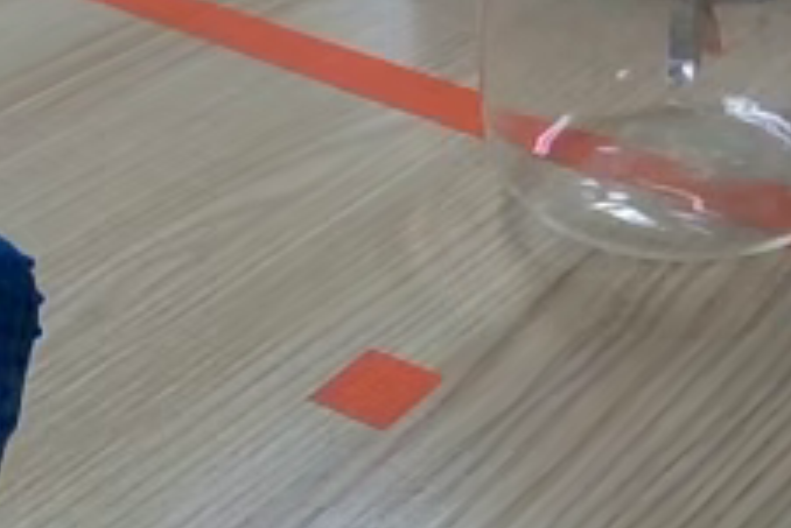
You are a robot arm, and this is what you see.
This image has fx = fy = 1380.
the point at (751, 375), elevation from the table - 0 mm
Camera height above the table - 176 mm
